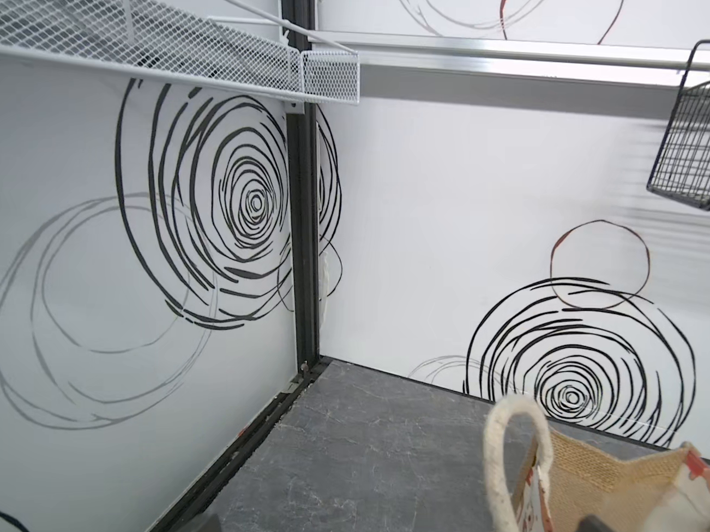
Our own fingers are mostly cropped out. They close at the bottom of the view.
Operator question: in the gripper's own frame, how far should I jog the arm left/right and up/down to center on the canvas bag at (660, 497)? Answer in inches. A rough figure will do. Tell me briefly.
The gripper should go 8 in right and 7 in down.
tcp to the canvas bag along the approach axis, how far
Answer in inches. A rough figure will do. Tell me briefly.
Something like 6 in.
